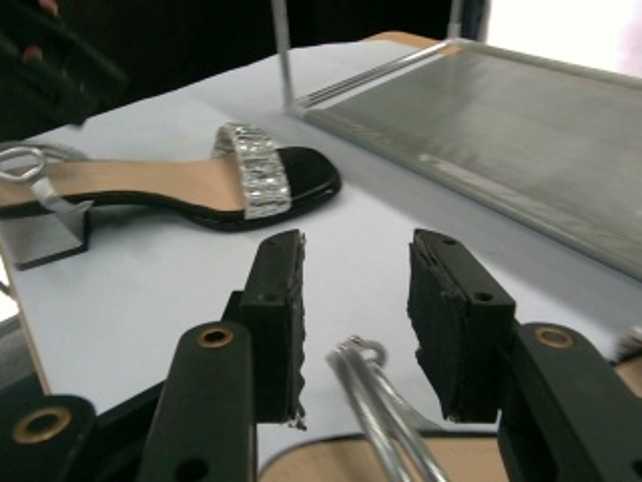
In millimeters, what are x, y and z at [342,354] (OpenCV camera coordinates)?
(7, 39, 151)

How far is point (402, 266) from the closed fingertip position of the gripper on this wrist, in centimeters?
16.4

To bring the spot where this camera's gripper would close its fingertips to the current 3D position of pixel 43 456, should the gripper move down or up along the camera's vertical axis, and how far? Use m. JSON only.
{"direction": "down", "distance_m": 0.018}

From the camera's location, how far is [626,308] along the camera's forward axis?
233 millimetres

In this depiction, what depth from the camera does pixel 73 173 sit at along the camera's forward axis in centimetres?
29.6

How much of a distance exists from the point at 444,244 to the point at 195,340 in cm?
5.6

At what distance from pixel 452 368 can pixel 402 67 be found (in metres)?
0.48

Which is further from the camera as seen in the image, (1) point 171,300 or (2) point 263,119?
(2) point 263,119

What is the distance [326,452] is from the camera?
0.464ft

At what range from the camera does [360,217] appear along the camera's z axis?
310 mm

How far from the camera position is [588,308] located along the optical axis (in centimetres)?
23.5

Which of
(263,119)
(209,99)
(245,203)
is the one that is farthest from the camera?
(209,99)

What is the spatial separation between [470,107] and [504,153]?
85 mm

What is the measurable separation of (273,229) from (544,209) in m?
0.18

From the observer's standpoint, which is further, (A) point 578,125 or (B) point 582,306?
(A) point 578,125

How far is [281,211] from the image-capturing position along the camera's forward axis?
31.1 cm

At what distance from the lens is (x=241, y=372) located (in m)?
0.06

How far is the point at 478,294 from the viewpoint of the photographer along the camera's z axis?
0.246 ft

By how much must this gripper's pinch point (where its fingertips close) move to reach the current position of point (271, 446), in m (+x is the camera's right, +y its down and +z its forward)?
(-0.031, 0.086, 0.084)

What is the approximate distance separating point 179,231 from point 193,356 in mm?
268

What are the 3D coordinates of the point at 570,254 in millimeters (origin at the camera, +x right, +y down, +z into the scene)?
(153, 8, 266)

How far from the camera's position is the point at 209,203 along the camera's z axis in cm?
30.6

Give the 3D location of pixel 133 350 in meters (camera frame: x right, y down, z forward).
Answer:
(-0.105, 0.061, 0.243)

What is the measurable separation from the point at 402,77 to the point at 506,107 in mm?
125

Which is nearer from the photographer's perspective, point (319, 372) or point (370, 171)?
point (319, 372)

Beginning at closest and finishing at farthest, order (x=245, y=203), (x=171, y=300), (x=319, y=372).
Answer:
1. (x=319, y=372)
2. (x=171, y=300)
3. (x=245, y=203)

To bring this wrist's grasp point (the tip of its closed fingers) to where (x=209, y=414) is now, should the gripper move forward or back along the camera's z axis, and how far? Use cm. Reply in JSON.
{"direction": "back", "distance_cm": 5.9}
